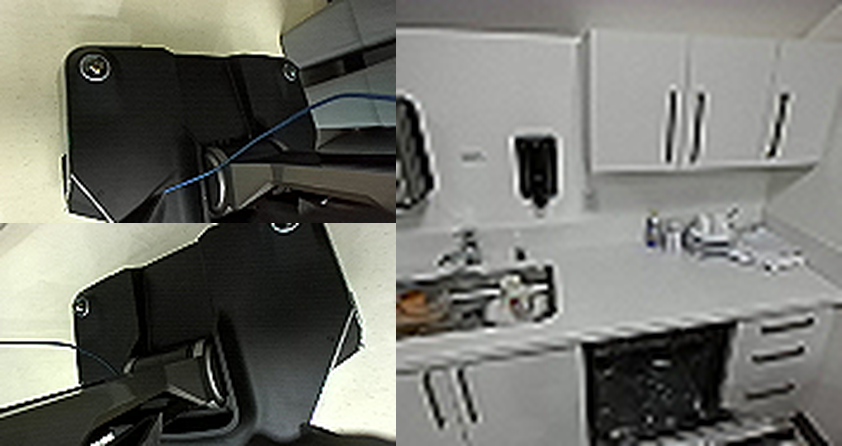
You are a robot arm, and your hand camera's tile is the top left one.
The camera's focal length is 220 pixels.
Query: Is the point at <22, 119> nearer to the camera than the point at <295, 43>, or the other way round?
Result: The point at <22, 119>
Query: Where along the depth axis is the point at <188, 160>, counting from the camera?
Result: Approx. 0.431 m
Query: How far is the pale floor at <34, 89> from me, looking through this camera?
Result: Approx. 0.626 m
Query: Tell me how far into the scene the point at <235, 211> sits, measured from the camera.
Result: Approx. 0.465 m
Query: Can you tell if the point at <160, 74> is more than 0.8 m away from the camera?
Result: No
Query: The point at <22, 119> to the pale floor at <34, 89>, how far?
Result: Approx. 0.094 m
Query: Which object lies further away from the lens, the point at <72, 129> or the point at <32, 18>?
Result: The point at <32, 18>
